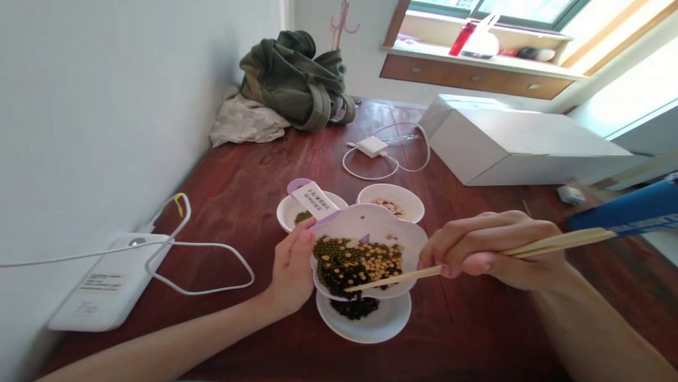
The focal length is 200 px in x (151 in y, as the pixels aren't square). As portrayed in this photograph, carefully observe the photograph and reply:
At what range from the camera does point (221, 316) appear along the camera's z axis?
0.651 ft

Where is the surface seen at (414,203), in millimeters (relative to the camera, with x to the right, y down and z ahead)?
(139, 32, 386)

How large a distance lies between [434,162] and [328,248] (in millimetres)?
471

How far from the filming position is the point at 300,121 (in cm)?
56.8

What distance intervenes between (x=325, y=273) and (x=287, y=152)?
15.28 inches

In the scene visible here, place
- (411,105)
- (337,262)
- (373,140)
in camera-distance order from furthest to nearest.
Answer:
(411,105)
(373,140)
(337,262)

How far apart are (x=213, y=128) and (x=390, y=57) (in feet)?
5.422

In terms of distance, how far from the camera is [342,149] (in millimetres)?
557

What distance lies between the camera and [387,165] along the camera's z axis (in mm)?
541

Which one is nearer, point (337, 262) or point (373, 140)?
point (337, 262)

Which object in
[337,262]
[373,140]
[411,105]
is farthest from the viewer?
[411,105]

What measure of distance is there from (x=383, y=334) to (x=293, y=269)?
0.468ft

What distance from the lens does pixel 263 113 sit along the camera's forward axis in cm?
50.7

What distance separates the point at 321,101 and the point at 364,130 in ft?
0.582

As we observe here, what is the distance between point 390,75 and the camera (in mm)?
1618

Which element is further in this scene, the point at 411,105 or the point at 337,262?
the point at 411,105

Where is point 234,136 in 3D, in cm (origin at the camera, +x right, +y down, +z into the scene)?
(-25.1, -17.2, 48.8)

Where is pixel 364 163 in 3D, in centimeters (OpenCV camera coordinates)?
(6.3, -9.0, 53.1)

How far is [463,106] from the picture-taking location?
58.2cm

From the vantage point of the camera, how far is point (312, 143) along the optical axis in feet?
1.821

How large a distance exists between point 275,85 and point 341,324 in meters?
0.682

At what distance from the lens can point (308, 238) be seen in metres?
0.203
